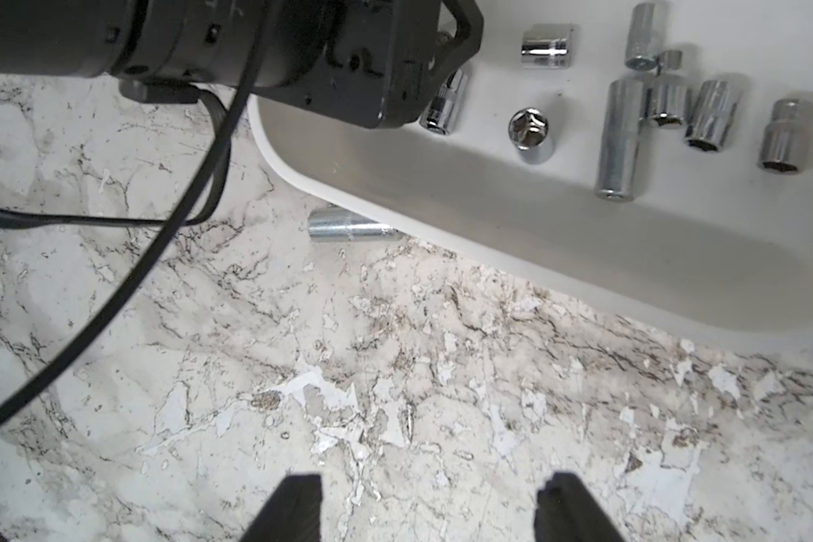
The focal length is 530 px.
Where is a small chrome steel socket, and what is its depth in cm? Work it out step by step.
Pixel: (789, 130)
Opposite edges: (780, 173), (793, 97)
Apparent size = √((793 - 780)² + (173 - 97)²) = 77 px
Physical size ≈ 2.8 cm
Distance = focal length × physical size / apparent size = 530 × 2.8 / 77 = 19.3 cm
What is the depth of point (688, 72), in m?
0.230
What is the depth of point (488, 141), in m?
0.256
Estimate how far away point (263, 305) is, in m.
0.288
